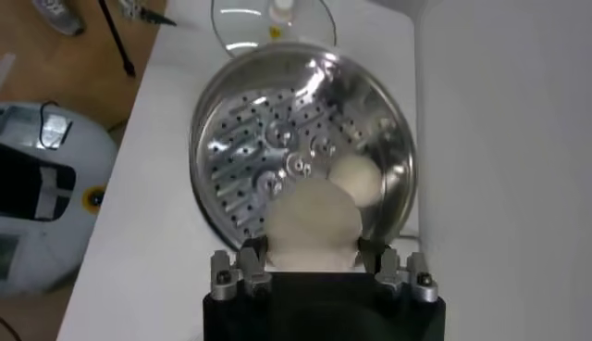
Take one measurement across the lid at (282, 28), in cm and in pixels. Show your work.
Real size: about 28.5 cm
Endpoints: (214, 28), (334, 28)
Size in the image = 334 - 214 = 120 px
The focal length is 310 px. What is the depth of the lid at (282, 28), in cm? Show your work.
Distance = focal length * real size / size in the image = 310 * 28.5 / 120 = 73.6 cm
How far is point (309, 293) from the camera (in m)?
0.15
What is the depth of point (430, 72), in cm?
73.8
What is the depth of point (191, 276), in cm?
49.2
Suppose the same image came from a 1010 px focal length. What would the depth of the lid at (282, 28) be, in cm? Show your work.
Distance = focal length * real size / size in the image = 1010 * 28.5 / 120 = 239.9 cm
